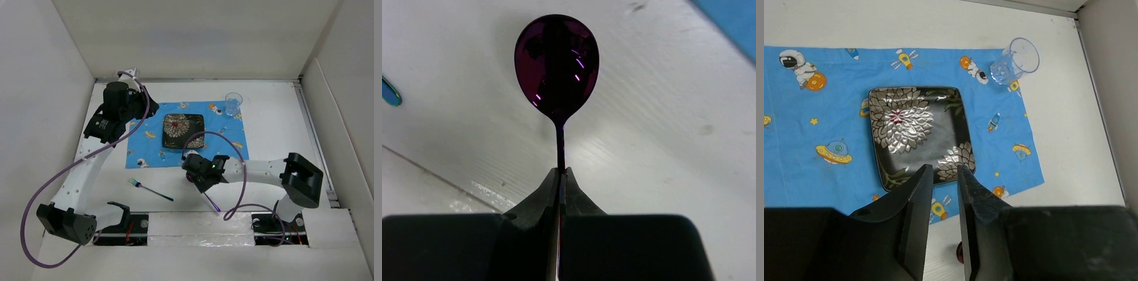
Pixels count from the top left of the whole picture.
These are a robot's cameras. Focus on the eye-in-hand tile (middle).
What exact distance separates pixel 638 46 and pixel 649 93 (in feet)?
0.096

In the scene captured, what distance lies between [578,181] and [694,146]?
8.8 centimetres

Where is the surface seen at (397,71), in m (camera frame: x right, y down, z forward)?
(-0.109, -0.044, 0.144)

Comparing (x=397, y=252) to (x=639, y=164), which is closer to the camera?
(x=397, y=252)

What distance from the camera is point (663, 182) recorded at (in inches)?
7.02

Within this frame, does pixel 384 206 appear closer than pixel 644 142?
No

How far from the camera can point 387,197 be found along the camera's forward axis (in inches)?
7.81

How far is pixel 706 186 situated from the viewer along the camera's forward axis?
0.583 feet

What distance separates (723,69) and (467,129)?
0.168 metres

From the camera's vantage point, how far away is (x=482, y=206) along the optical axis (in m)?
0.200

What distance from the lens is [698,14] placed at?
0.120m

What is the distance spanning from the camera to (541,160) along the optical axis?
17.3cm

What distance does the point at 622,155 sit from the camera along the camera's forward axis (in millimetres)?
168

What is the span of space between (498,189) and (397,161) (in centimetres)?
8.1

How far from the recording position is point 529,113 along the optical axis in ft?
0.506

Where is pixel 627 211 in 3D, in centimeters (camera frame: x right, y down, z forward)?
(4.9, 5.8, 19.6)

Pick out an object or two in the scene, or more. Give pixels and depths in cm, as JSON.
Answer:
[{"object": "purple spoon", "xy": [556, 60], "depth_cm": 11.5}]

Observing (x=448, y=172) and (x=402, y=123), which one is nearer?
(x=402, y=123)
